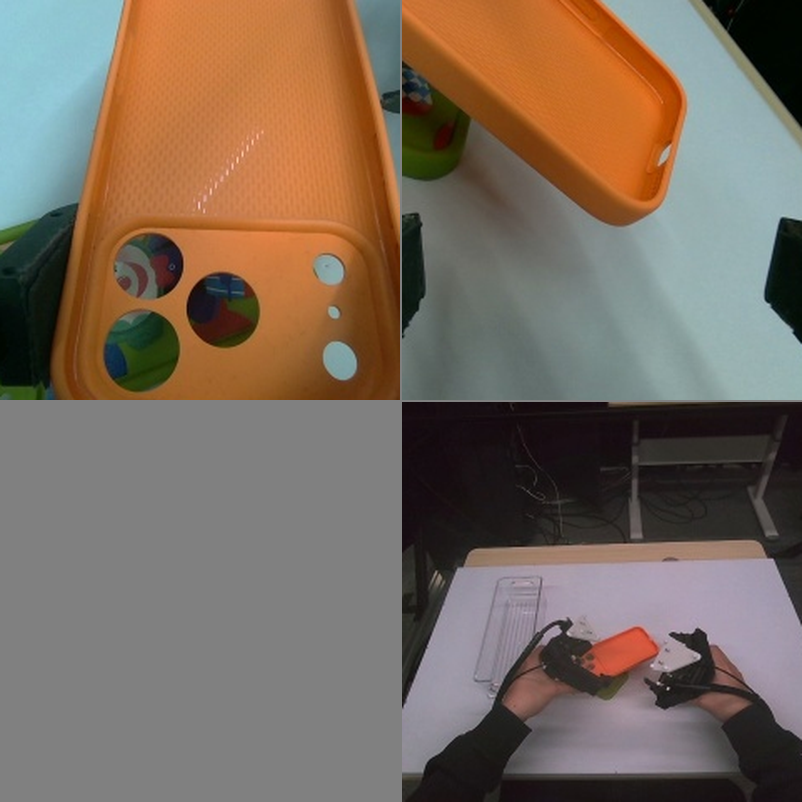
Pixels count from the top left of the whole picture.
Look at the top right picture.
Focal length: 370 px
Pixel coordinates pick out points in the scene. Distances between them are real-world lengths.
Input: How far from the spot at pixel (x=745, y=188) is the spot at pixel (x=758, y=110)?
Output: 11.1cm
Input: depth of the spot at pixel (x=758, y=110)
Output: 34.3cm
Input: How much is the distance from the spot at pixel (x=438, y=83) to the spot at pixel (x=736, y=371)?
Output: 18.1cm
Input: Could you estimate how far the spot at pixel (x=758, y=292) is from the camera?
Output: 22.1cm
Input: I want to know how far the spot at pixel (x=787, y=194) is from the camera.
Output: 29.8cm
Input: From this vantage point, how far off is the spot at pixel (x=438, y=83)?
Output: 7.8cm
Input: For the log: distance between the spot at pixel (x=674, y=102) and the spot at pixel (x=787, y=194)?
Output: 20.1cm
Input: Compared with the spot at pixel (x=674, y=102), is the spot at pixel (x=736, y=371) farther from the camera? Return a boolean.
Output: true
